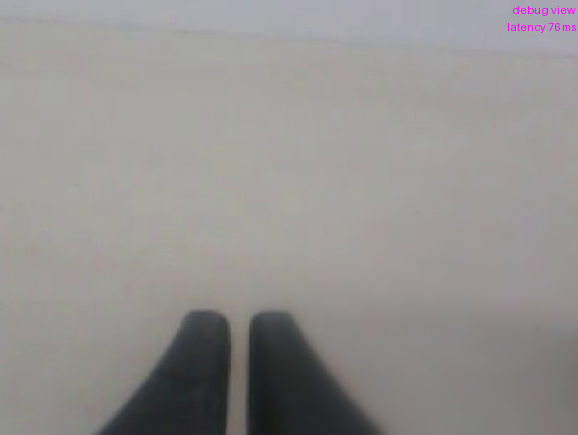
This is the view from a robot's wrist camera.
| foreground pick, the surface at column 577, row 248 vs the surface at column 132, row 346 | surface at column 132, row 346 |
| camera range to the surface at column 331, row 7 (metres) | 0.681 |
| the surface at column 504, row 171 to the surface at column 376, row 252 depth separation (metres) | 0.090 |
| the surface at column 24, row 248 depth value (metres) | 0.427 |
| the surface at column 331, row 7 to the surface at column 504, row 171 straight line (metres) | 0.225 |
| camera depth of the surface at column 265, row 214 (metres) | 0.470 |
